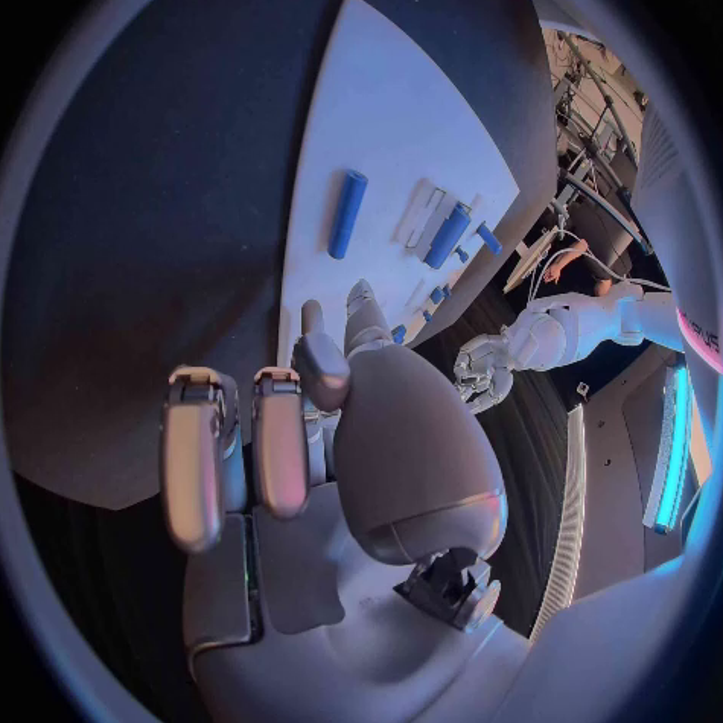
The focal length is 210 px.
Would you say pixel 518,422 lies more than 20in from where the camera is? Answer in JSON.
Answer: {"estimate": true}
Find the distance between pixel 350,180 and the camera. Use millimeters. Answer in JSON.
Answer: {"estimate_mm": 101}
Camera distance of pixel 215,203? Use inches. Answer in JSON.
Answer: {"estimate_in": 3.0}
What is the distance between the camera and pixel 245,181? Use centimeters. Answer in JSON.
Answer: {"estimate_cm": 7.9}
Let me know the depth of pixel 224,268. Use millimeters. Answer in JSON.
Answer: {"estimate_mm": 106}
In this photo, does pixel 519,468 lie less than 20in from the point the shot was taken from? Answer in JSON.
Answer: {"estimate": false}
